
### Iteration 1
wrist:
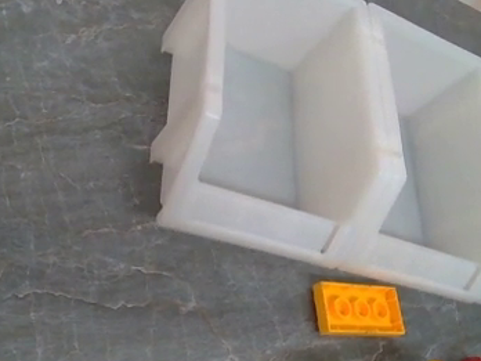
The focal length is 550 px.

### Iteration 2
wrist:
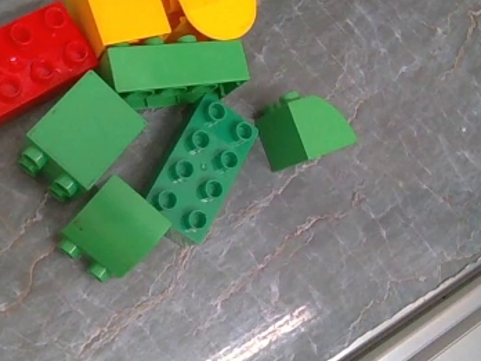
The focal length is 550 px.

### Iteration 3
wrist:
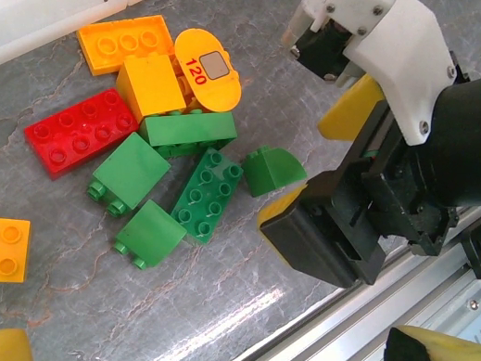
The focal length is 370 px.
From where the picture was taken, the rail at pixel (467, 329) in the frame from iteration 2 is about 32 cm away.
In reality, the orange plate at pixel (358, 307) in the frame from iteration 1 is 3 cm wide.
